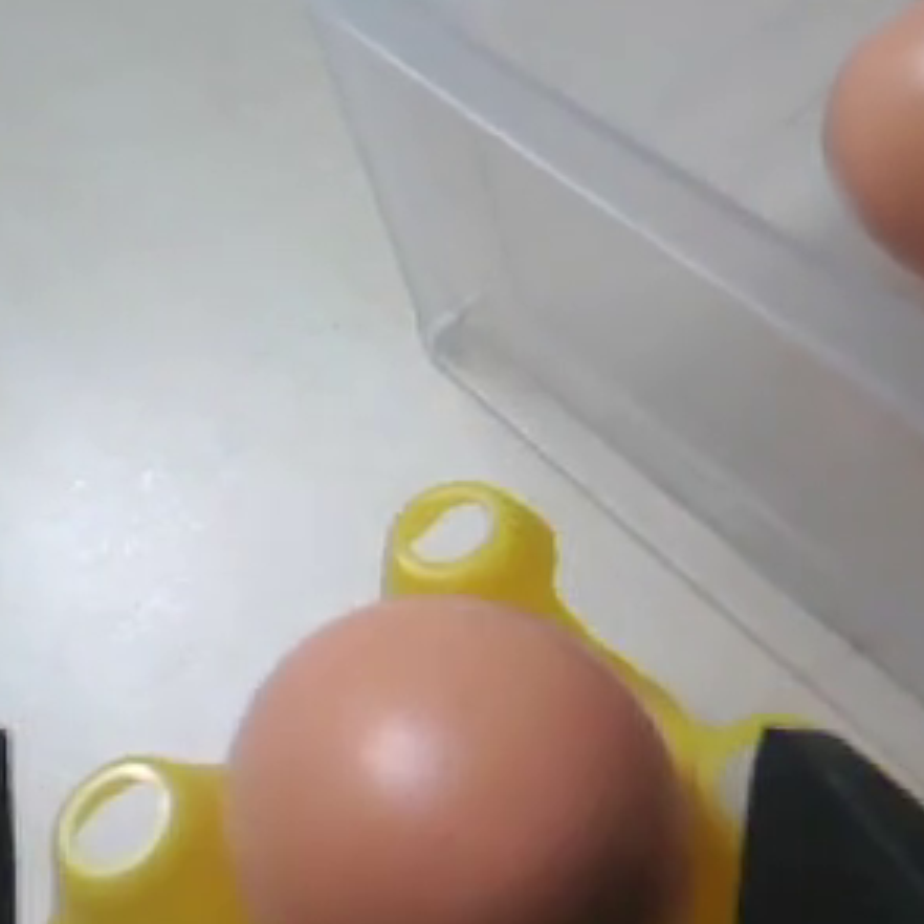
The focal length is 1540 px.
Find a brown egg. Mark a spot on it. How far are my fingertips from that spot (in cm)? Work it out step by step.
Where the fingertips would meet: pixel (388, 831), depth ≈ 12.0 cm
Brown egg: pixel (451, 793), depth ≈ 12.4 cm
Ahead = object depth − fingertip depth = 12.4 − 12.0 = 0.4 cm
Right of the fingertips ≈ 0.5 cm
Down from the fingertips ≈ -0.2 cm
Straight-line distance = √(ahead² + right² + down²) = √(0.4² + 0.5² + (-0.2)²) = 0.7 cm
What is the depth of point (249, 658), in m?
0.226
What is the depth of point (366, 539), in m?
0.232
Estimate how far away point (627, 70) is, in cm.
27.6
